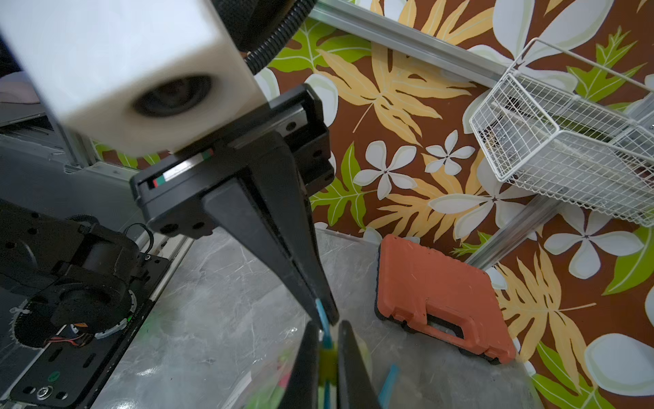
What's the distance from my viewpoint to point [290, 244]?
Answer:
107 millimeters.
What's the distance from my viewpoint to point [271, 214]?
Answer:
107 millimeters.
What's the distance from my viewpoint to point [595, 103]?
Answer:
372 millimeters.
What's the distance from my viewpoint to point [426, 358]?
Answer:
432 millimeters.
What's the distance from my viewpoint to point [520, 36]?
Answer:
347 millimeters.
